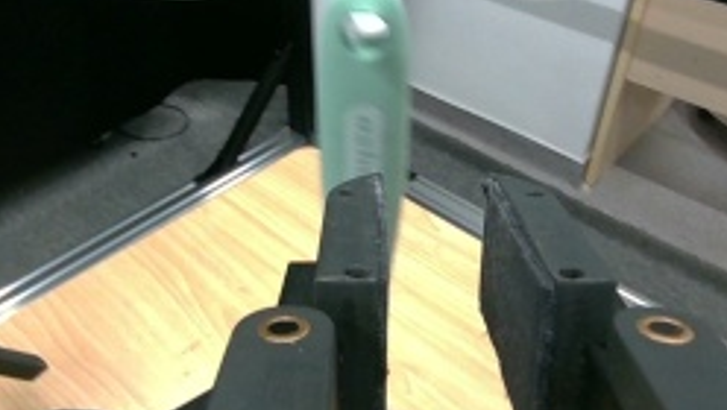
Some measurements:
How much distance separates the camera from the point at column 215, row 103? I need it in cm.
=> About 195.1 centimetres.
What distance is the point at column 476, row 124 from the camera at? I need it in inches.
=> 69.9 inches, roughly.
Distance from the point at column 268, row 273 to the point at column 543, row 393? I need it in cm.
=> Around 55.0 centimetres.
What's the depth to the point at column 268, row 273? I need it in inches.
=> Its depth is about 24.2 inches.
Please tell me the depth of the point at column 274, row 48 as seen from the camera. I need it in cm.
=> Depth: 200.3 centimetres.
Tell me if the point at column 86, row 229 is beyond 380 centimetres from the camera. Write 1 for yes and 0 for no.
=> 0
